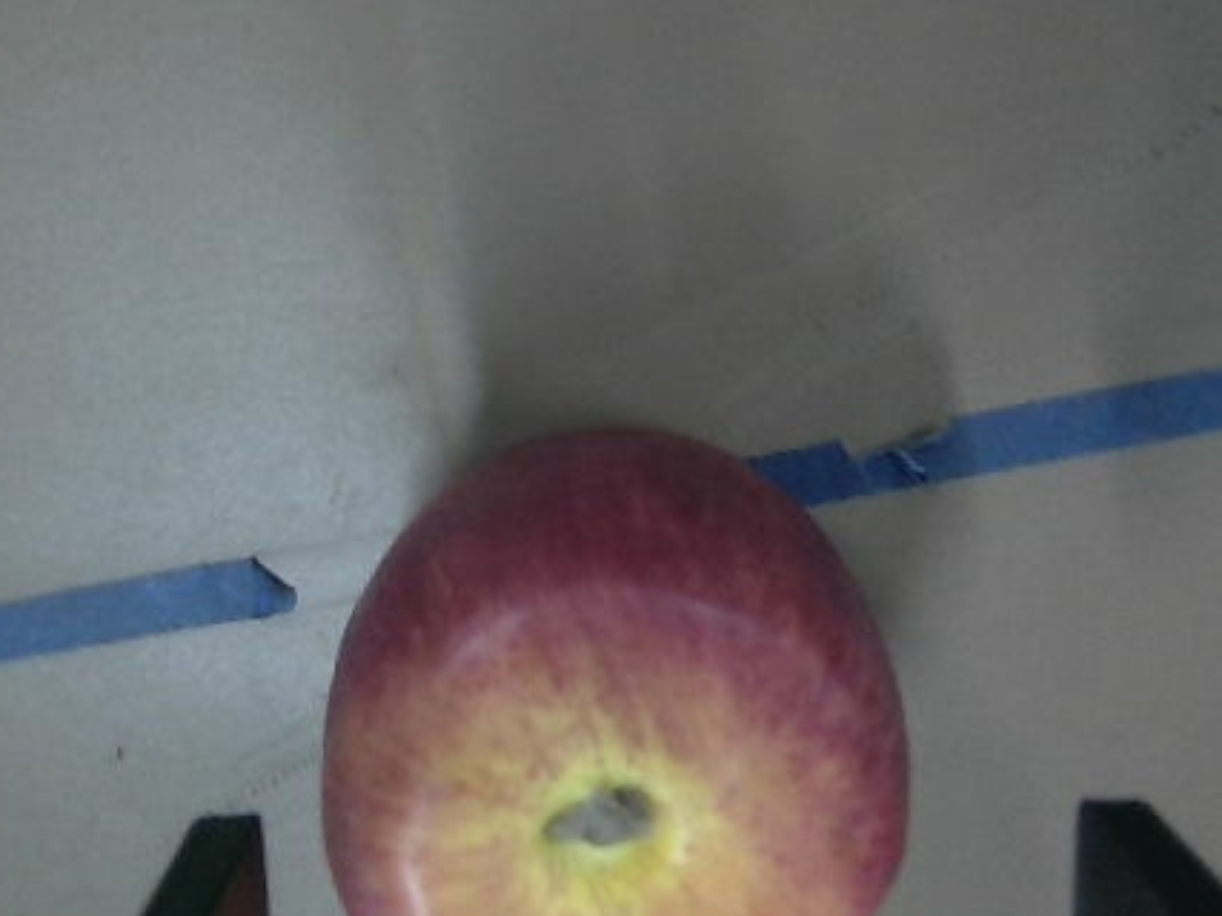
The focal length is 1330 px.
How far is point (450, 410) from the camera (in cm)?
20.1
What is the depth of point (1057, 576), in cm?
20.3
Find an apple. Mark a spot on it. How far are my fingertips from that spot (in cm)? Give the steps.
Where the fingertips would meet: at (661, 837), depth ≈ 16.0 cm
Apple: at (619, 742), depth ≈ 14.3 cm
Ahead = object depth - fingertip depth = 14.3 - 16.0 = -1.7 cm
Right of the fingertips ≈ -0.6 cm
Down from the fingertips ≈ -1.6 cm
Distance = sqrt(ahead^2 + right^2 + down^2) = sqrt((-1.7)^2 + (-0.6)^2 + (-1.6)^2) = 2.4 cm
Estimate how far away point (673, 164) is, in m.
0.190
